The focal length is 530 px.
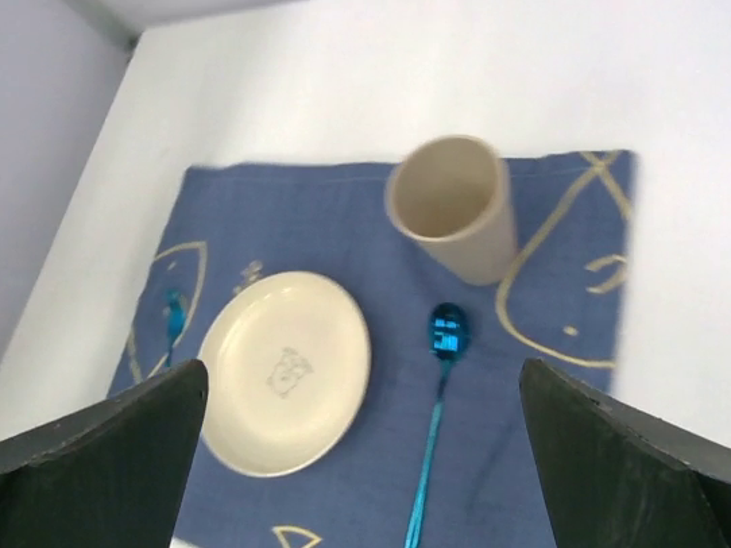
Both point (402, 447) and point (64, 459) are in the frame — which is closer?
point (64, 459)

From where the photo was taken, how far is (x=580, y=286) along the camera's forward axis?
1.431 ft

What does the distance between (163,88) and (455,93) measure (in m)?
0.47

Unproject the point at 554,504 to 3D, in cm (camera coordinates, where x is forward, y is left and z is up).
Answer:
(12.1, -4.5, -5.4)

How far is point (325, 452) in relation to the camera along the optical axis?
1.562 feet

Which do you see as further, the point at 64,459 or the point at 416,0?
the point at 416,0

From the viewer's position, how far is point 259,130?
68.1 cm

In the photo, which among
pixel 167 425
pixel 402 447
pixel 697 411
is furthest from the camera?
pixel 402 447

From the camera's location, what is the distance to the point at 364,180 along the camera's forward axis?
1.862 ft

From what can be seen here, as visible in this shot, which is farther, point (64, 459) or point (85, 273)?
point (85, 273)

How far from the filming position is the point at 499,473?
0.41 m

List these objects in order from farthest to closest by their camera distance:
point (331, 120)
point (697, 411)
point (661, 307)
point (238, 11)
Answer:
point (238, 11) > point (331, 120) > point (661, 307) > point (697, 411)

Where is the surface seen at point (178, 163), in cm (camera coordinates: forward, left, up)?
(72.6, 25.3, 14.9)

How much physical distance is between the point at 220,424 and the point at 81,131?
0.63 meters

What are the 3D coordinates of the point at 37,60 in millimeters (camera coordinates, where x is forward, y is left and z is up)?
(821, 501, 326)

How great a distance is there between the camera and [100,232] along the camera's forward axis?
2.436 feet

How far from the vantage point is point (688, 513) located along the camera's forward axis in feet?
0.23

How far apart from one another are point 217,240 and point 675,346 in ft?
1.58

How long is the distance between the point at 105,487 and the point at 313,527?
408mm

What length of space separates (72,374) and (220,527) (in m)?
0.31

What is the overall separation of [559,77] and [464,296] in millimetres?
241

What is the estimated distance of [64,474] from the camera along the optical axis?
8.0 centimetres

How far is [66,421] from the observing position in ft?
0.32
